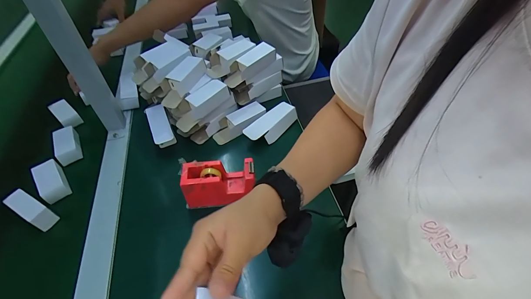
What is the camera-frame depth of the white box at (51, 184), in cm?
57.5
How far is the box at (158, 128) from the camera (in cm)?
65.0
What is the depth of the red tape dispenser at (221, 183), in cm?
50.9
